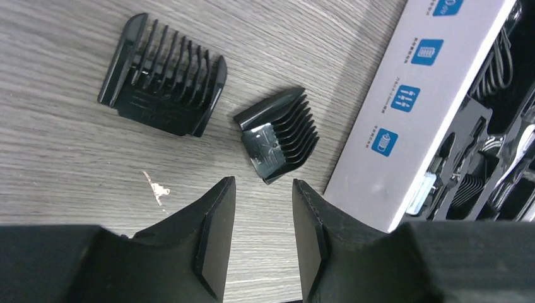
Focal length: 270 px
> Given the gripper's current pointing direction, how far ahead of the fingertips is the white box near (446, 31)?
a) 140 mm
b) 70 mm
b
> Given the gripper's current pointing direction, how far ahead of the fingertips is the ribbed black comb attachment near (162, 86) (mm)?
19 mm
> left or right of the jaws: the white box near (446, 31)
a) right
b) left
a
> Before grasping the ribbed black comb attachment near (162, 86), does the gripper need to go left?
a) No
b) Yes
b
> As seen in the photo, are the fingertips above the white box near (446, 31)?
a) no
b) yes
a
